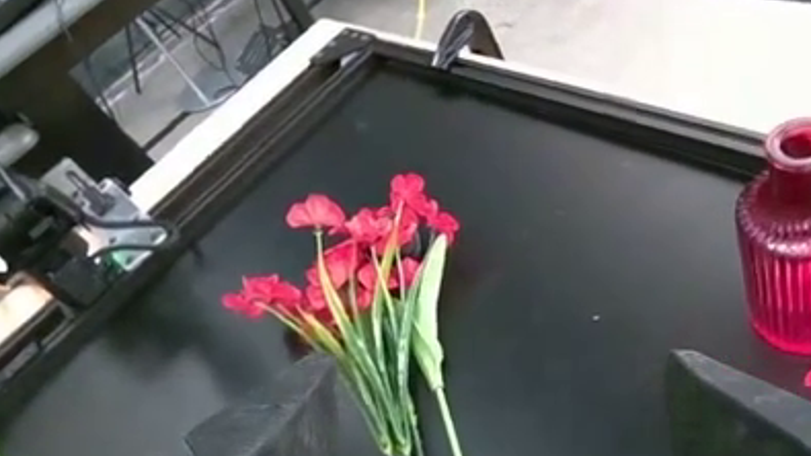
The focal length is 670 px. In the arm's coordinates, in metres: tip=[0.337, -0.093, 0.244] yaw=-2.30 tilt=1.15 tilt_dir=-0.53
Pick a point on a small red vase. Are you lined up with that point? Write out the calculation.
Small red vase: pixel (807, 235)
Where the gripper would land, going straight down: below the image
Error right in the image ≈ 0.087 m
Error up in the image ≈ 0.143 m
Image right, in the arm's axes = (cos(yaw), sin(yaw)) = (cos(-2.30), sin(-2.30)) = (-0.666, -0.746)
Image up, in the arm's axes = (-sin(yaw), cos(yaw)) = (0.746, -0.666)
Move = error right * image right + error up * image up = 0.087 * (-0.666, -0.746) + 0.143 * (0.746, -0.666) = (0.049, -0.160) m
Goal = tip + move = (0.337, -0.093) + (0.049, -0.160) = (0.386, -0.253) m
Distance to move = sqrt(0.049^2 + (-0.160)^2) = 0.167 m
Lined up (within 0.02 m)? 0.167 >= 0.02, so no
